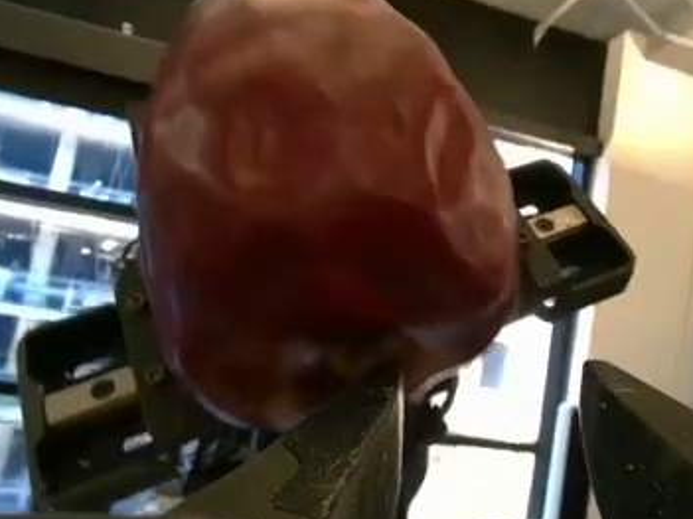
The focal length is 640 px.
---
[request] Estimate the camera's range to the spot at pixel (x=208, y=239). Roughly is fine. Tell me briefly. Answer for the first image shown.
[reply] Maybe 10 centimetres.
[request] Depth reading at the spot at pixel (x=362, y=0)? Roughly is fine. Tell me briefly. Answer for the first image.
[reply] Its depth is about 10 centimetres.
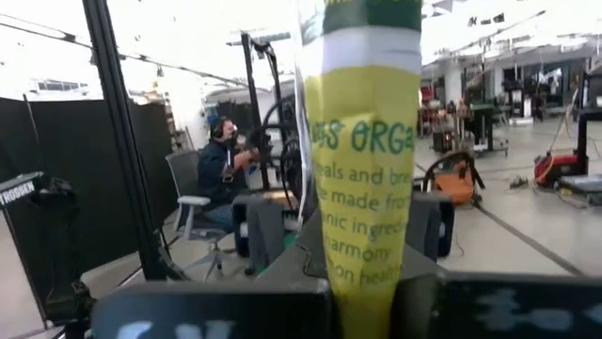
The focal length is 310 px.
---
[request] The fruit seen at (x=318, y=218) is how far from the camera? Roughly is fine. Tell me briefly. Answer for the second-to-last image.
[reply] It's 9 centimetres away.
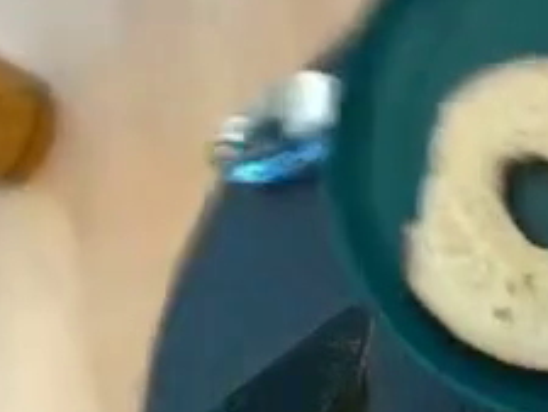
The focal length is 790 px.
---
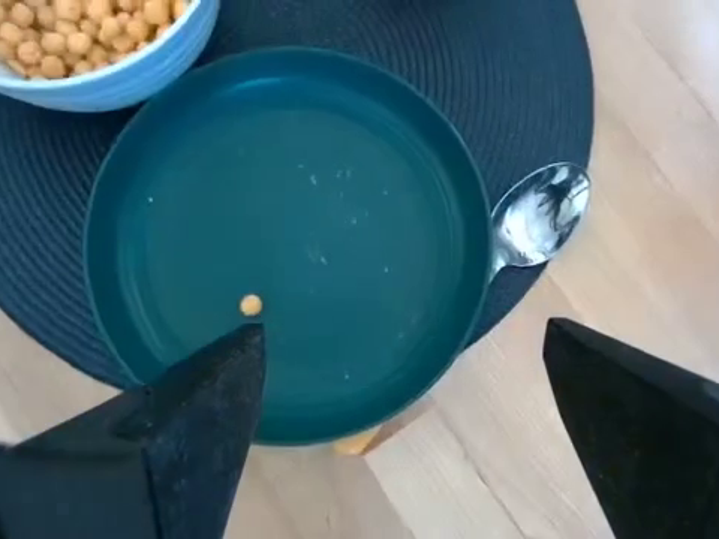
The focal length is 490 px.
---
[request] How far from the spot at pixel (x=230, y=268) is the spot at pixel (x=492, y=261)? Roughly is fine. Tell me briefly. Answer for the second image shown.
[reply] About 238 centimetres.
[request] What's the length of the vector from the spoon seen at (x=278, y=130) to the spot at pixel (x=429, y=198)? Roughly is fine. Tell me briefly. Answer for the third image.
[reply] Estimated: 7 centimetres.
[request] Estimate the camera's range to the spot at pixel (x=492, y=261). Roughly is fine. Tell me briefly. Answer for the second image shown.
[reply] Looks like 260 centimetres.
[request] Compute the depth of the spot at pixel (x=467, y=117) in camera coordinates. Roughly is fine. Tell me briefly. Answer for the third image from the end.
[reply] Its depth is about 506 centimetres.
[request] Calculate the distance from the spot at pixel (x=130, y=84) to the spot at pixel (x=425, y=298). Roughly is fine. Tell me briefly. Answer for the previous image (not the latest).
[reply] Roughly 20 centimetres in a straight line.
